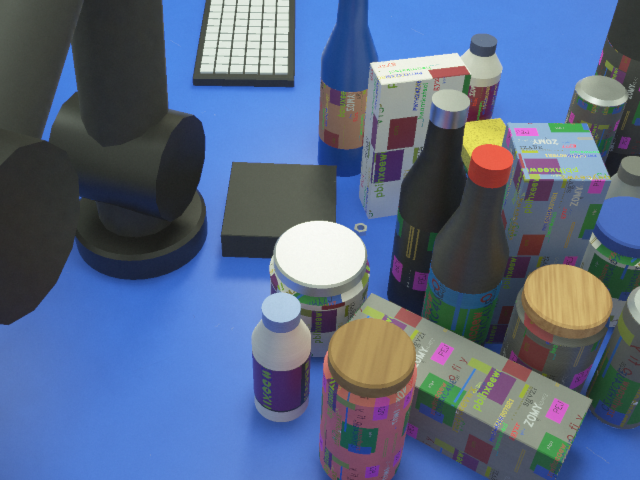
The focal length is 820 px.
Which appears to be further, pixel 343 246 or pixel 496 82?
pixel 496 82

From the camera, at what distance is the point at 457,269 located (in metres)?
0.637

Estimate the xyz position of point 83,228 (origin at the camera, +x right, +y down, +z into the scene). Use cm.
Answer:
(-23.3, -1.1, 80.5)

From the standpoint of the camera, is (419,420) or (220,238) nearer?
(419,420)

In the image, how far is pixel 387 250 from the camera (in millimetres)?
845

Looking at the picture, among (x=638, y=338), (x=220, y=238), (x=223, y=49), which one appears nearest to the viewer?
(x=638, y=338)

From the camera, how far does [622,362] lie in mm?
647

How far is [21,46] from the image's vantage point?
0.458 m

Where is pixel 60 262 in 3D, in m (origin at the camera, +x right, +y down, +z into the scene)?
(-0.152, 0.013, 0.479)

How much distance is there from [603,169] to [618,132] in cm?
28.8

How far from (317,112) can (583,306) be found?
482mm

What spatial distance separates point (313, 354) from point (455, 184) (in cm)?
19.9

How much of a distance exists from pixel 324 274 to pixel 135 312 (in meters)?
0.205

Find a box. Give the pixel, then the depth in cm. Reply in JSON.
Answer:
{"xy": [400, 122], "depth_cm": 79.4}

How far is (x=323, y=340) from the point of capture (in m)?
0.721

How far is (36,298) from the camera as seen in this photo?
464 millimetres

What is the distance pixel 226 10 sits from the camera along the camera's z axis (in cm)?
115.1

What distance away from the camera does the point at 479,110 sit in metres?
0.968
